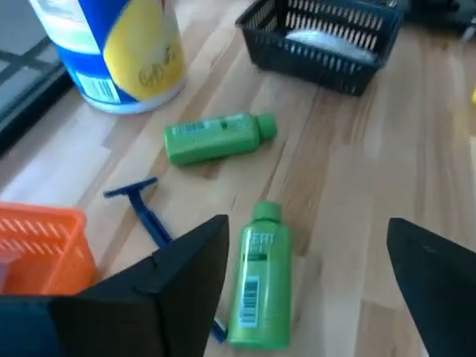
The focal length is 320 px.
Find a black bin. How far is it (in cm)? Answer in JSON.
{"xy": [323, 41], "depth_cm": 32.5}
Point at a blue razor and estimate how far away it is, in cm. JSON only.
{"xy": [145, 209], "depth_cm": 25.0}
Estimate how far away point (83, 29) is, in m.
0.239
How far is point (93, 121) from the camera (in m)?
0.308
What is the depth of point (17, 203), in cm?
19.2
